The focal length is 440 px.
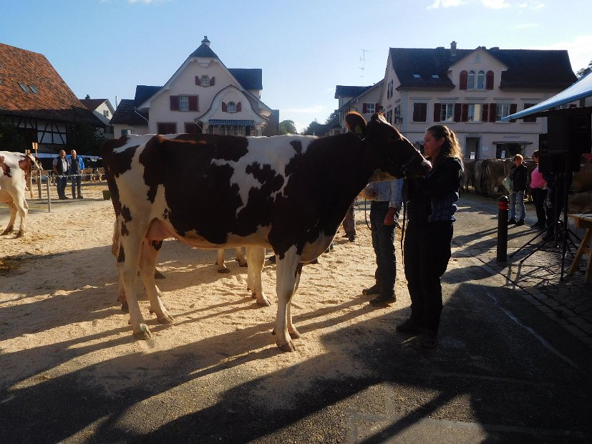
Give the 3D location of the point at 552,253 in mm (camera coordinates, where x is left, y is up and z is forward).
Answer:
(-5113, -636, 8711)

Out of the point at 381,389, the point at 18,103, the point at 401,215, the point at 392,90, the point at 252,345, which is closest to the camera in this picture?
the point at 381,389

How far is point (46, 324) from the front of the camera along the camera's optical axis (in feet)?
16.1

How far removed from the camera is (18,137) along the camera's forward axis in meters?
31.9

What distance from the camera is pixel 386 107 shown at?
45.6 metres

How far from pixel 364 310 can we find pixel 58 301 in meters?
3.95

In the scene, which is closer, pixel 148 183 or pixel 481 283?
pixel 148 183

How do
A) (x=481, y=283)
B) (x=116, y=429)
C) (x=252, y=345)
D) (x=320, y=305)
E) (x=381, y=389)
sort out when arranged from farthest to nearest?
(x=481, y=283), (x=320, y=305), (x=252, y=345), (x=381, y=389), (x=116, y=429)

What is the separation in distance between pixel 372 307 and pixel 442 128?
2473 mm

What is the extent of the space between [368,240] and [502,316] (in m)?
5.15

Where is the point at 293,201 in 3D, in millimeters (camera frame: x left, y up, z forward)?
(28, 197, 4215)

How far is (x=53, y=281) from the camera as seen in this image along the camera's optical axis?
6590mm

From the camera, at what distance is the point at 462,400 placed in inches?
135

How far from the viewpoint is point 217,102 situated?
122ft

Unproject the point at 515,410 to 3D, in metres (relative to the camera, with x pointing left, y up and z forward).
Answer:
(-1.65, -1.42, 3.29)

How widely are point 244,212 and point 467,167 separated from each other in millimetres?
23566

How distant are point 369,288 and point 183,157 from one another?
10.8ft

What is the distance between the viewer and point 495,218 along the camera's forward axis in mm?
14367

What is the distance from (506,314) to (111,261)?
6.43 m

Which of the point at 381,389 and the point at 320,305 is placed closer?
the point at 381,389

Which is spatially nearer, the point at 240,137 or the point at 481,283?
the point at 240,137

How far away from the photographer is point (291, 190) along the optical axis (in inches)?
167

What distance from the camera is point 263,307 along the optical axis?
559 cm
